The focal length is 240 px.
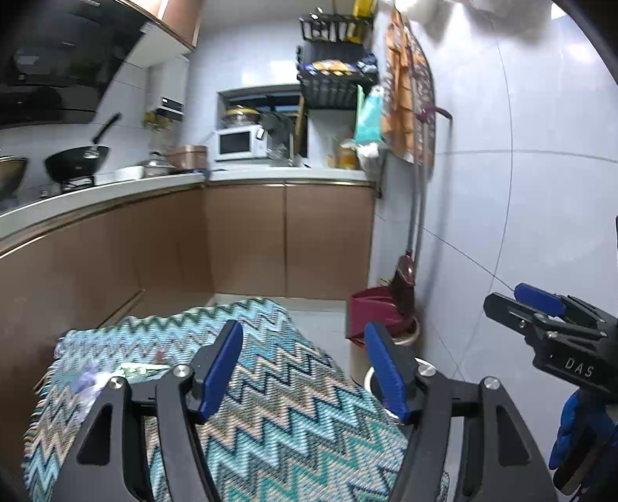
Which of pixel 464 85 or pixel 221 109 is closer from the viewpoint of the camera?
pixel 464 85

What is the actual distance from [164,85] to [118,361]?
5.491 feet

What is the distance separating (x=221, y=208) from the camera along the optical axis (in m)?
1.222

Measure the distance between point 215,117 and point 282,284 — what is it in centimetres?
137.7

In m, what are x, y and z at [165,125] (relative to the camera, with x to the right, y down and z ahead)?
(-1.072, -0.957, 1.391)

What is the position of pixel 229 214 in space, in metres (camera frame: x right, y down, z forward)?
(-0.424, -0.200, 1.230)

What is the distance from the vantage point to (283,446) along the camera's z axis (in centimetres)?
23.9

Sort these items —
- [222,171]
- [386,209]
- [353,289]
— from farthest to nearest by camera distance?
1. [353,289]
2. [222,171]
3. [386,209]

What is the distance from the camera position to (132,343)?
0.390 meters

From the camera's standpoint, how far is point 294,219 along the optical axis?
1225 mm

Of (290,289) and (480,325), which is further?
(290,289)

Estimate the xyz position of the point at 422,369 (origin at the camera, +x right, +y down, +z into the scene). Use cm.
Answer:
(4.3, 4.4, 7.5)

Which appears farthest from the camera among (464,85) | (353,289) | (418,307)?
(353,289)

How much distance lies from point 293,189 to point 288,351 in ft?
2.954

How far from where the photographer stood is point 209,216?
1238 mm

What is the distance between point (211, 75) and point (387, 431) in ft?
7.339

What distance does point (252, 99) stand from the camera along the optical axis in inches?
66.64

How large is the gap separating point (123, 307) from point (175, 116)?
4.806 feet

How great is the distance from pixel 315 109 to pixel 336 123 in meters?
0.186

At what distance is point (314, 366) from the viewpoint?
392 millimetres

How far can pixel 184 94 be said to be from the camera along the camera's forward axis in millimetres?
1377

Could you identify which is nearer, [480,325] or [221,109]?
[480,325]

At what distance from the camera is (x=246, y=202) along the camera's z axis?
3.963ft
